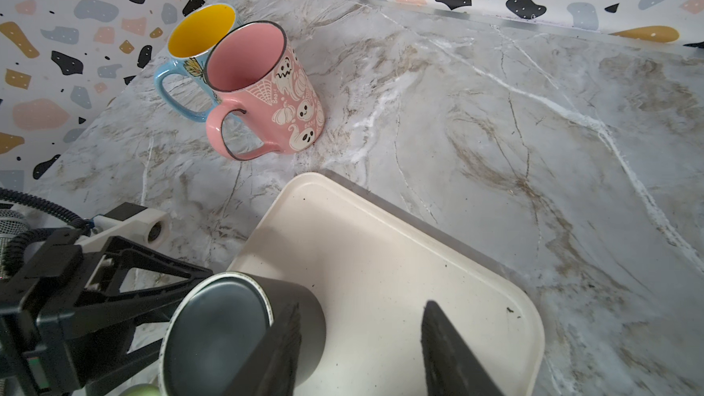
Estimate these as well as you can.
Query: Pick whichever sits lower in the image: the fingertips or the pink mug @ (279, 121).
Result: the fingertips
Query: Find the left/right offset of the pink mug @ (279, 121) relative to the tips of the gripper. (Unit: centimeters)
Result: 8.2 cm to the left
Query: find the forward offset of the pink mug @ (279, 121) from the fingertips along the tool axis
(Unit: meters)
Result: 0.210 m
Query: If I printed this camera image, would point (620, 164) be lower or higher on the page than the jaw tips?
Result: higher
